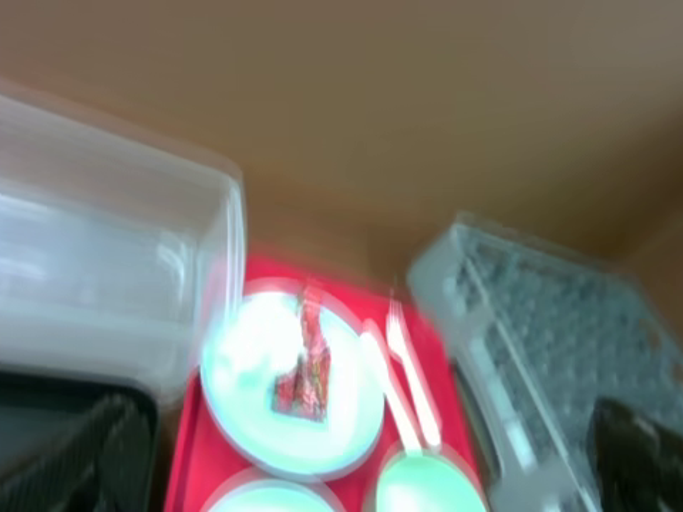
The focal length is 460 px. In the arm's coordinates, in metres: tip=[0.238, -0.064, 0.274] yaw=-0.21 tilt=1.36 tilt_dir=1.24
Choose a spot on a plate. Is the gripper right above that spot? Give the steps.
Plate: pixel (306, 450)
Where the gripper would land: below the picture
Gap right in the picture: about 0.107 m
Gap up in the picture: about 0.147 m
Picture right, in the arm's axes = (cos(yaw), sin(yaw)) = (cos(-0.21), sin(-0.21)) = (0.978, -0.208)
Picture up, in the arm's axes = (-sin(yaw), cos(yaw)) = (0.208, 0.978)
Move = gap right * picture right + gap up * picture up = 0.107 * (0.978, -0.208) + 0.147 * (0.208, 0.978) = (0.135, 0.122) m
New position = tip + move = (0.238, -0.064) + (0.135, 0.122) = (0.373, 0.058) m
Length of the move = sqrt(0.135^2 + 0.122^2) = 0.182 m
Lined up (within 0.02 m)? 0.182 >= 0.02, so no
